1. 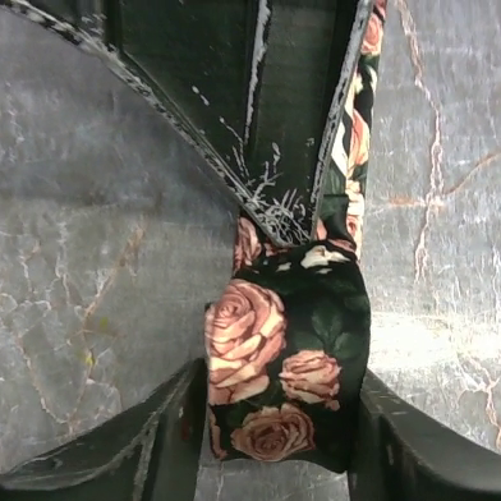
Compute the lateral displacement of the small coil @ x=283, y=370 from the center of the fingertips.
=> right by 0.3 cm
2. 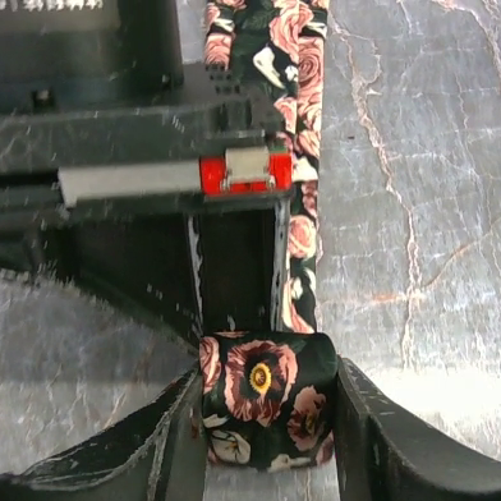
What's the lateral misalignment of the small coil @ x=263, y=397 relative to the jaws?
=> left by 0.2 cm
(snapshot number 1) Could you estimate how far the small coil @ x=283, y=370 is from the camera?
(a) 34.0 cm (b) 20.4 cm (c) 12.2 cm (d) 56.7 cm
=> c
